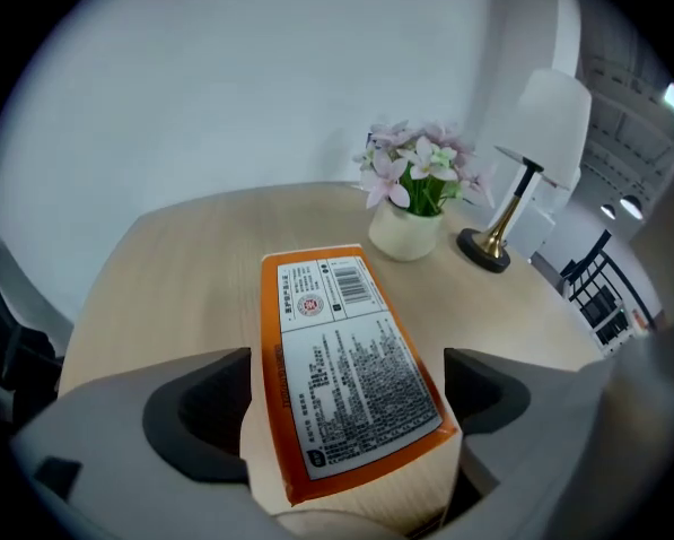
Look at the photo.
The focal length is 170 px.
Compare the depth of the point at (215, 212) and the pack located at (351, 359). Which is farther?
That's the point at (215, 212).
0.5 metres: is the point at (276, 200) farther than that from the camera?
no
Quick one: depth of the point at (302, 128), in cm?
About 36.7 centimetres.
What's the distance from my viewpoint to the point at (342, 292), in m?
That's 0.107 metres.
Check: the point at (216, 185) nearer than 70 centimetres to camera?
yes
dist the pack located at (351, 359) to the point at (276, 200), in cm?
38.9 centimetres or so.
